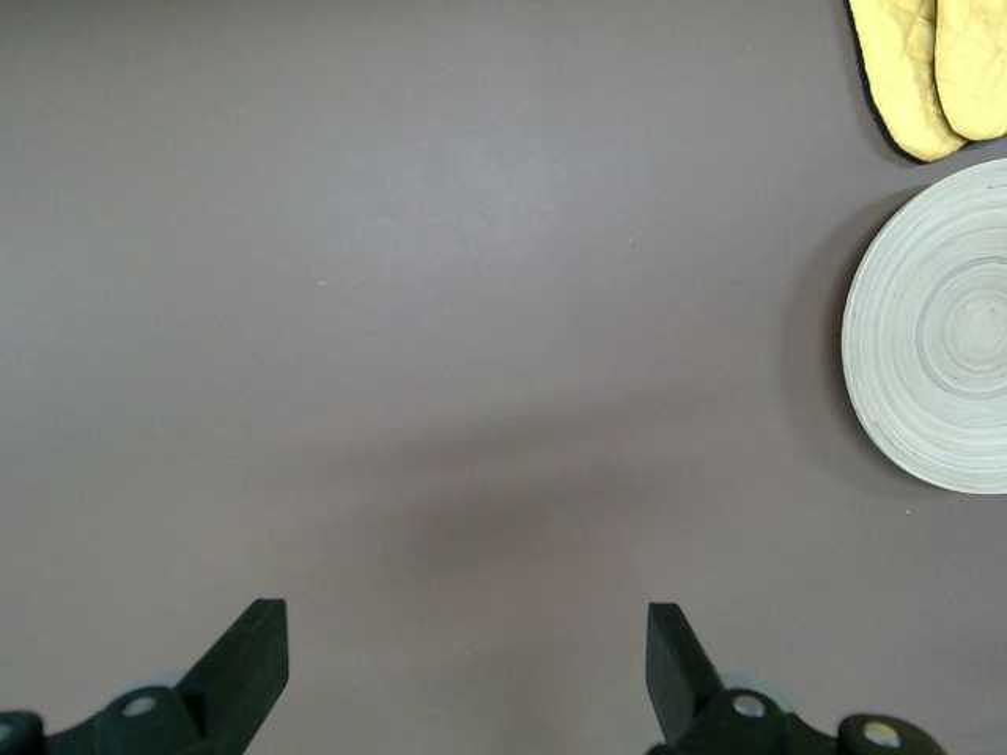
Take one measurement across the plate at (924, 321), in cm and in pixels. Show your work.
True size ≈ 26.1 cm
Edge pixels: (924, 191), (924, 478)
Apparent size = 478 − 191 = 287 px
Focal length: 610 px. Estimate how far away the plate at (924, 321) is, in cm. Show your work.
Distance = focal length × true size ÷ apparent size = 610 × 26.1 ÷ 287 = 55.5 cm
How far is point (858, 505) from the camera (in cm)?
59.2
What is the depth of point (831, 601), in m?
0.606
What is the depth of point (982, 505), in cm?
59.5
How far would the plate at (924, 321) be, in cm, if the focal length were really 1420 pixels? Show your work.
Distance = focal length × true size ÷ apparent size = 1420 × 26.1 ÷ 287 = 129.1 cm
